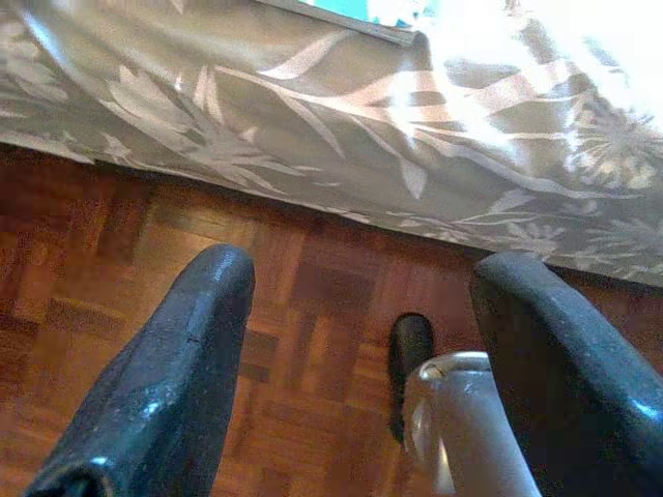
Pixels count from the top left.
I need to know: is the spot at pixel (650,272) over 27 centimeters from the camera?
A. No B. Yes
B. Yes

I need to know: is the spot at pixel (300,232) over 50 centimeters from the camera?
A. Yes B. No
A. Yes

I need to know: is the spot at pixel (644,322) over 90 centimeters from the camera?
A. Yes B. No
B. No

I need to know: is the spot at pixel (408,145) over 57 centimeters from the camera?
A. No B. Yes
A. No

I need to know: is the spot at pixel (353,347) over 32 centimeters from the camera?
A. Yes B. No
A. Yes

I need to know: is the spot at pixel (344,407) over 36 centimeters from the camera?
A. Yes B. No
A. Yes

